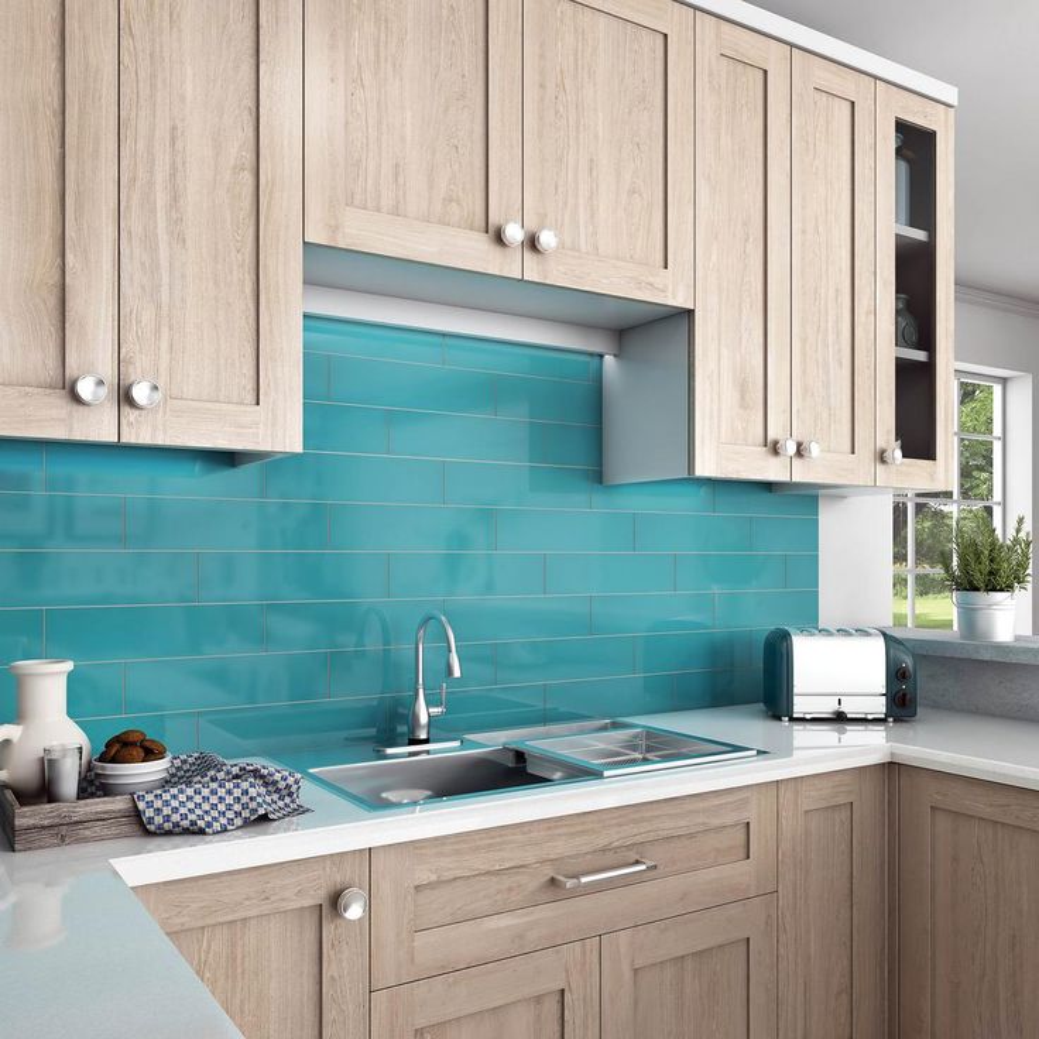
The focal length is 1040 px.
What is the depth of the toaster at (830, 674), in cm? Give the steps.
Edges: (762, 674), (916, 674)
Real size: about 37.4 cm
Size in the image = 916 - 762 = 154 px
Distance from the camera = focal length * real size / size in the image = 1040 * 37.4 / 154 = 252.6 cm
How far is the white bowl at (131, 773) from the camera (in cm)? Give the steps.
Edges: (93, 775), (169, 769)
Real size: about 11.8 cm
Size in the image = sqrt((169 - 93)^2 + (775 - 769)^2) = 76 px
Distance from the camera = focal length * real size / size in the image = 1040 * 11.8 / 76 = 161.5 cm
